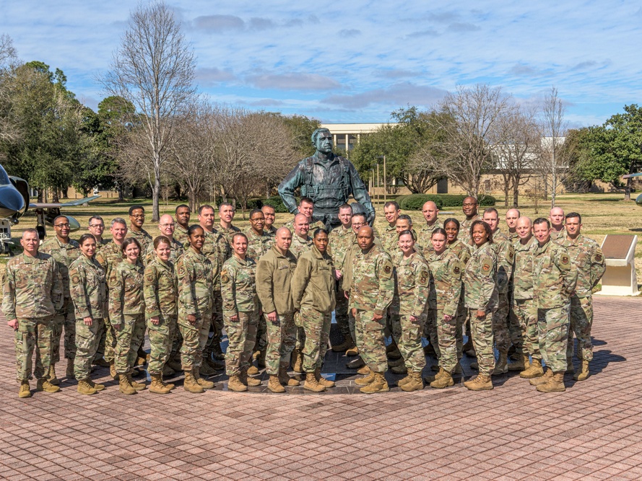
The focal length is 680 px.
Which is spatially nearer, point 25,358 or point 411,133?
point 25,358

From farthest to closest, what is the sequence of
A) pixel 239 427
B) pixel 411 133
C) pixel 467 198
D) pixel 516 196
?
pixel 411 133
pixel 516 196
pixel 467 198
pixel 239 427

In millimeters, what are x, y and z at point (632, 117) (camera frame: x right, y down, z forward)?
(30755, -12206, 68139)

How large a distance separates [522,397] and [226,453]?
10.8 ft

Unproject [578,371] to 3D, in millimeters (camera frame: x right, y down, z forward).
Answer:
(3003, 1523, 8023)

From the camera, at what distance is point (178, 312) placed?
7.37 metres

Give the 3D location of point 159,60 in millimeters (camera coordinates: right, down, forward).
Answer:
(-9326, -10365, 39290)

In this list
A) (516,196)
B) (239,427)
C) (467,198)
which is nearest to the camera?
(239,427)

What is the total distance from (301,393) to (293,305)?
38.4 inches

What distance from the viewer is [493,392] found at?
739 centimetres

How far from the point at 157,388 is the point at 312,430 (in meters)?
2.08

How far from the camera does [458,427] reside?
20.6ft

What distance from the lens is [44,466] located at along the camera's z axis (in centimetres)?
546

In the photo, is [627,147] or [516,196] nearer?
[516,196]

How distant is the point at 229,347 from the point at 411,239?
7.53 ft

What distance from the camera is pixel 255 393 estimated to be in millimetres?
7427

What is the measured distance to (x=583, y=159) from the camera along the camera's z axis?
231 ft

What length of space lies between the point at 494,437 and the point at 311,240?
3.42m

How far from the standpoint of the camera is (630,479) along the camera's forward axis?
5089 mm

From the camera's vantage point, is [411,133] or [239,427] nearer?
[239,427]

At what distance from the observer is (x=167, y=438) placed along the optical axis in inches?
239

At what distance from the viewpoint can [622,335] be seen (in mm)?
10223

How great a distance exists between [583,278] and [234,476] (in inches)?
186
